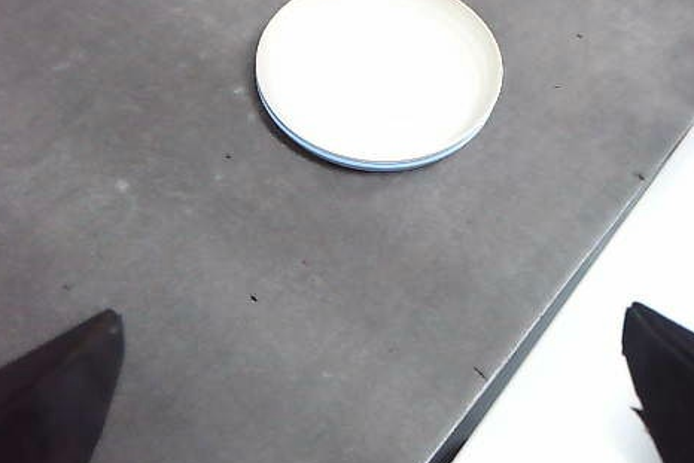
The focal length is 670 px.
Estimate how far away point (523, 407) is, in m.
0.433
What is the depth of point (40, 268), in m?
0.459
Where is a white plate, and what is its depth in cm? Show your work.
Location: (380, 72)
Opposite edges: (255, 73), (502, 73)
Size in pixels = 502 − 255 = 247 px
True size ≈ 20.5 cm
Depth = focal length × true size ÷ size in pixels = 670 × 20.5 ÷ 247 = 55.6 cm
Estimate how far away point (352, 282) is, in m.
0.471
